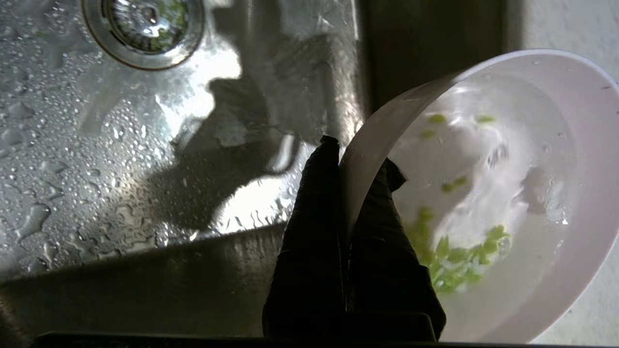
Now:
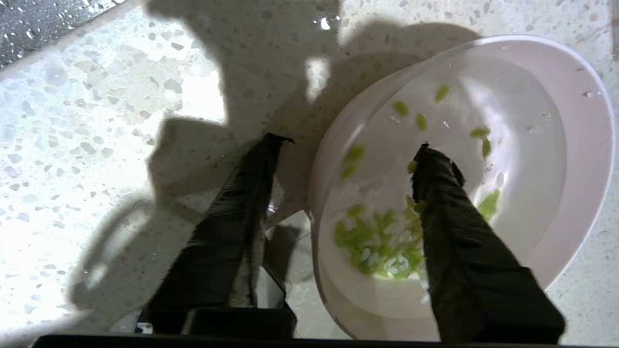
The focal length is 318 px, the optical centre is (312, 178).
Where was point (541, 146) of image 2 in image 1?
out of view
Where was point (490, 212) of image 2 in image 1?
out of view
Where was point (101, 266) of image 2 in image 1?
out of view
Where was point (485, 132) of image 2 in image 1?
out of view
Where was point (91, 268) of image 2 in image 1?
out of view
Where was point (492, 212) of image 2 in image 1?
out of view
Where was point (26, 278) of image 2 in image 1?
out of view
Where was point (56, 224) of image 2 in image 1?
out of view
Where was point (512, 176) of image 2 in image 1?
out of view
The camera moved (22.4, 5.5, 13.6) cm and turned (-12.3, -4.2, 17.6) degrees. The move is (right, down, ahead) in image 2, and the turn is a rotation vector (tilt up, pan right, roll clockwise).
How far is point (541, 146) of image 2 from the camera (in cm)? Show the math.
Same point in image 1: out of view, so can't triangulate
Depth ≈ 16.5 cm
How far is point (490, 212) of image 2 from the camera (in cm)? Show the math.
Same point in image 1: out of view, so can't triangulate
Depth ≈ 17.8 cm
